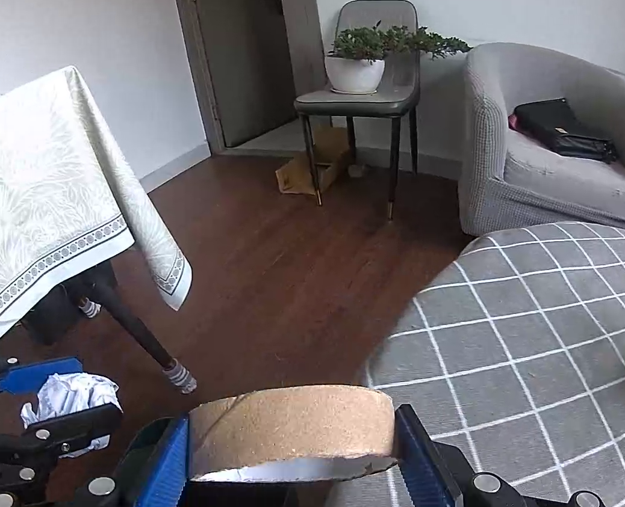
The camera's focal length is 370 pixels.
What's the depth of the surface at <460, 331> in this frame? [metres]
About 0.195m from the camera.
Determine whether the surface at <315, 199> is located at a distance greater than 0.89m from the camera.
Yes.
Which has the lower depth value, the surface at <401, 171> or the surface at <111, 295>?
The surface at <111, 295> is nearer the lens.
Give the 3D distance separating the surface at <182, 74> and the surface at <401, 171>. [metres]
Around 1.385m, point to point.
